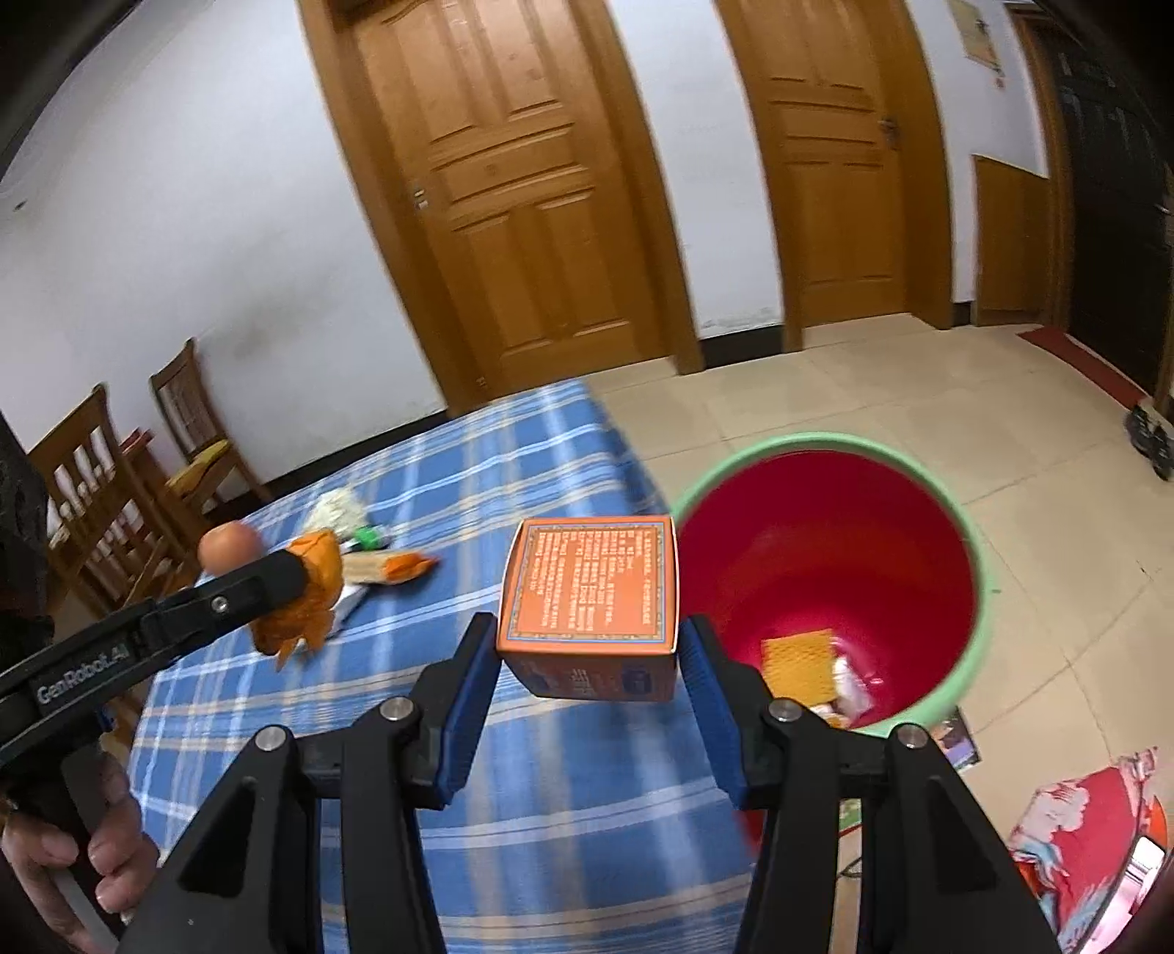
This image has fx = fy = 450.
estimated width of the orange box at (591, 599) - 4.6 cm
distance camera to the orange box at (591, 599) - 11.5 cm
